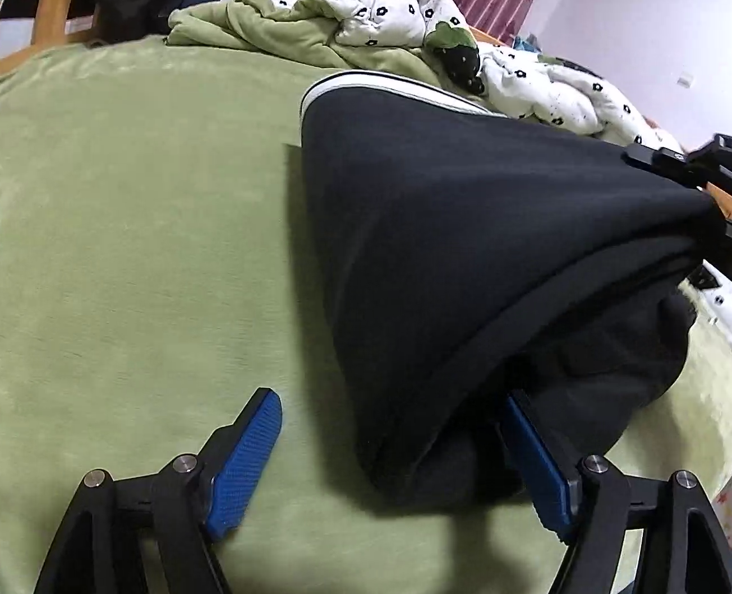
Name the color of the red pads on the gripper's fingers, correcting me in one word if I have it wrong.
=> Blue
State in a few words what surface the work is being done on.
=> A bed with a green cover
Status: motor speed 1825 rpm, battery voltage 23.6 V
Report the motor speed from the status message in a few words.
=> 1825 rpm
At what distance from the camera does the white spotted quilt at column 396, row 20 appear (mm)?
=> 575
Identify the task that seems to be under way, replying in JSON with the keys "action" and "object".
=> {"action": "folding", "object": "black garment"}
What distance separates the green blanket at column 115, row 250 from the camera (mm)?
=> 136
